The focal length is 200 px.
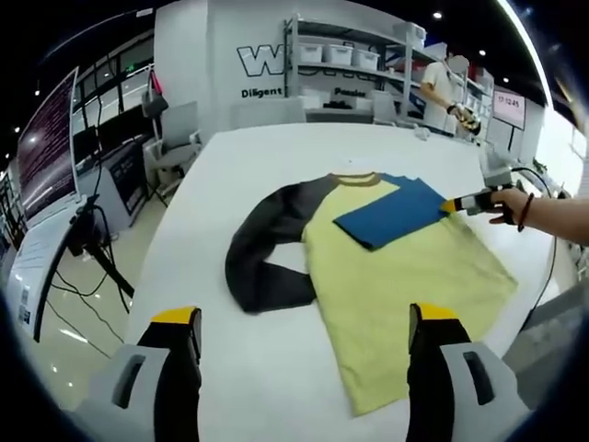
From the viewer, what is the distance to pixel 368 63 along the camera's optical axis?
65.36 inches

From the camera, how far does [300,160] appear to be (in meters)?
0.541

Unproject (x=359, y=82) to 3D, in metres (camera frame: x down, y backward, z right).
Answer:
(-2.085, -2.298, 0.910)

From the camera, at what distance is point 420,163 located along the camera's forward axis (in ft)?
1.889

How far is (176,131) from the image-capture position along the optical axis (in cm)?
166.0

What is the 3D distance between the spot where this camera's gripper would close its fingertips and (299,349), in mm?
96

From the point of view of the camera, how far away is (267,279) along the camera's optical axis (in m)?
0.233

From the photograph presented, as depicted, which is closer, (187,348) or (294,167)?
(187,348)

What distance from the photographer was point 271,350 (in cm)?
17.0

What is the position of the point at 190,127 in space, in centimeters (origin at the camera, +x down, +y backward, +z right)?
(-100.1, -168.5, -116.9)

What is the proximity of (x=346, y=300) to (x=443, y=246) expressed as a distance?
211 mm

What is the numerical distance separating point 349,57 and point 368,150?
1.882 meters

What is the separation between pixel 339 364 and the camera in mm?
156

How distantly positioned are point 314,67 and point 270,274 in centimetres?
260.2

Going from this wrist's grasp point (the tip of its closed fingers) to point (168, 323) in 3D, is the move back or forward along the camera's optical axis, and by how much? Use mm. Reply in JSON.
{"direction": "back", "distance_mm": 53}

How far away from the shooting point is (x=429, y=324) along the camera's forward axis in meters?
0.071

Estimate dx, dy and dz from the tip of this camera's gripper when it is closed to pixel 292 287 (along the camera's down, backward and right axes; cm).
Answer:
(3.0, -10.3, -0.6)

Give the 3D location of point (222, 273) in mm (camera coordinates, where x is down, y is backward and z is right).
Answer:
(73, -247, -105)

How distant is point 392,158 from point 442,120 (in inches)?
45.79

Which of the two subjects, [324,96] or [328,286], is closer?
[328,286]

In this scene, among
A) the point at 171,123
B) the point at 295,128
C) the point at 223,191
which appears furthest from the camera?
the point at 171,123

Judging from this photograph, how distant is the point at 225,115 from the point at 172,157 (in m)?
0.986

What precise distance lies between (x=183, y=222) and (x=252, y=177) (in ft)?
0.671

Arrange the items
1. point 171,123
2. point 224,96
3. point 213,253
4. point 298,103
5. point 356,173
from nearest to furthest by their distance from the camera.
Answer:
point 213,253 → point 356,173 → point 298,103 → point 171,123 → point 224,96

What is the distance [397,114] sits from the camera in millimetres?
2112

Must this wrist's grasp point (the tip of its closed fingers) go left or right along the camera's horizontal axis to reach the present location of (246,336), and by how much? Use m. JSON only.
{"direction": "left", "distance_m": 0.055}
